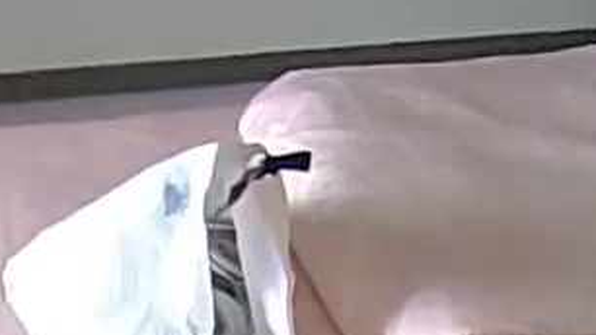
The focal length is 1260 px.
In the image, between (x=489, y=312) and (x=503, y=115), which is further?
(x=503, y=115)

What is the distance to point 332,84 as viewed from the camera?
4.480 feet

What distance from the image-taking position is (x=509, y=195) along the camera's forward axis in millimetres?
1243

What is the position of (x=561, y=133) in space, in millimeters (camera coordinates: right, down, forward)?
(279, -36, 1337)

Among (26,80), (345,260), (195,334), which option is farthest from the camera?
(26,80)

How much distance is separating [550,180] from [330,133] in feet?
0.740

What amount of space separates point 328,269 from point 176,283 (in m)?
0.170

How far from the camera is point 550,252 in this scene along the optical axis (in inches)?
45.93

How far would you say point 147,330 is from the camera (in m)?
1.121

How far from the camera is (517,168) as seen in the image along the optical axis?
128.2cm

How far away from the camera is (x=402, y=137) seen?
1291mm

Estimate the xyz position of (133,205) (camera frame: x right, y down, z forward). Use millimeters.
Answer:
(-140, 32, 1085)

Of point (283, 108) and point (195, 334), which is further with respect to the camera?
point (283, 108)

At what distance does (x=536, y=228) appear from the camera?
120.2 centimetres

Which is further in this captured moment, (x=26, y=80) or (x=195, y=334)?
(x=26, y=80)

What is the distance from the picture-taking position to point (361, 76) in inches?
54.23

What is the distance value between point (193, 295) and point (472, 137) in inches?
14.89

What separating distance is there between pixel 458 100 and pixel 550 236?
8.83 inches

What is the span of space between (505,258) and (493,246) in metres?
0.023

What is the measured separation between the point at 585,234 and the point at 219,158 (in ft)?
1.172

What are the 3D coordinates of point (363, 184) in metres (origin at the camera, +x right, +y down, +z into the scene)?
(0.065, 0.016, 1.256)

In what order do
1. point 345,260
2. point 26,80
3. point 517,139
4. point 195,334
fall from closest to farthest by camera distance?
point 195,334, point 345,260, point 517,139, point 26,80

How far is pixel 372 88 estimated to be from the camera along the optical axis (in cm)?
136.6
